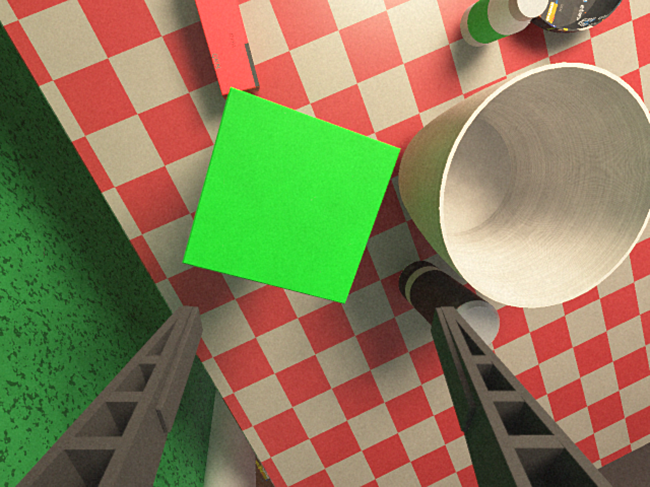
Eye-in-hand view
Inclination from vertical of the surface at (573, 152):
10 degrees
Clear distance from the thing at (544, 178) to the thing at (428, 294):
1.3cm
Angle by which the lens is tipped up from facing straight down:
18 degrees
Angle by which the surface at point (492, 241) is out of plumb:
12 degrees
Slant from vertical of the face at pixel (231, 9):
90 degrees
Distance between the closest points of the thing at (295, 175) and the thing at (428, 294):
13.8cm
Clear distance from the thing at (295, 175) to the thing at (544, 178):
6.3cm
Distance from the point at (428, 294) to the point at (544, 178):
18.0cm
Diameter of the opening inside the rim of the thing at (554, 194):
18.5cm
